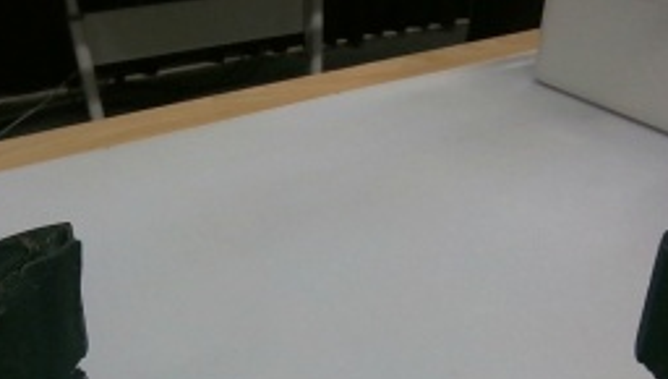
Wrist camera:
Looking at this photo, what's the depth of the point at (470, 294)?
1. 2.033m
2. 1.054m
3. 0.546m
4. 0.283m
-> 4
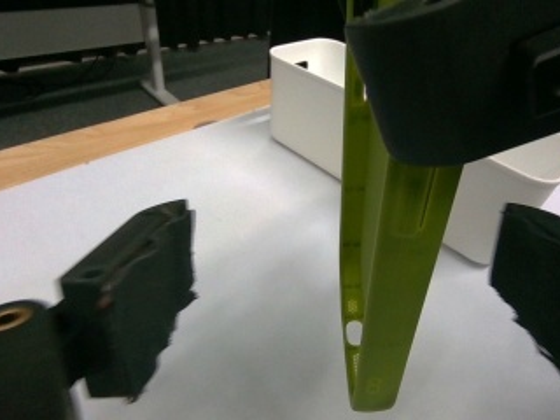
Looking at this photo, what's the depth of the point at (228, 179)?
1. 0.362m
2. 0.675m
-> 1
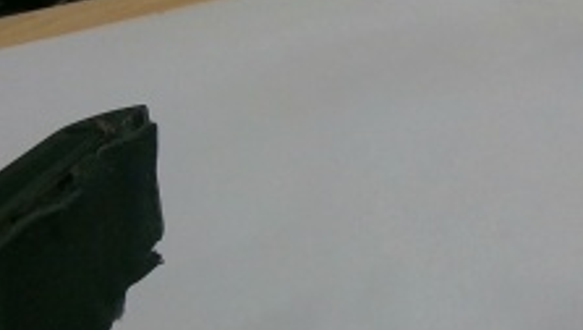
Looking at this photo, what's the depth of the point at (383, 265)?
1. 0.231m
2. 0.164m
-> 1
